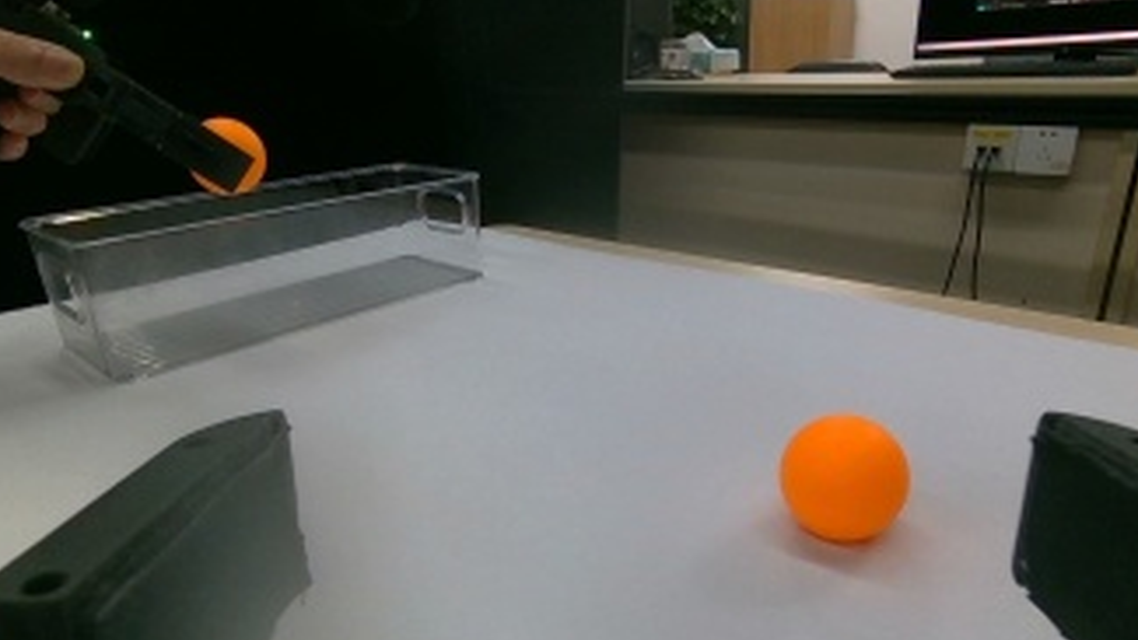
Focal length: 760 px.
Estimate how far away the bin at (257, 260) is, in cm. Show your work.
Physical span ≈ 25.3 cm
Edges: (51, 303), (477, 238)
Span in the image = √((477 − 51)² + (303 − 238)²) = 431 px
Depth = focal length × physical span ÷ span in the image = 760 × 25.3 ÷ 431 = 44.6 cm
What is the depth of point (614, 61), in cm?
126.7
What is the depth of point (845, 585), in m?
0.22
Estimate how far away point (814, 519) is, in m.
0.23
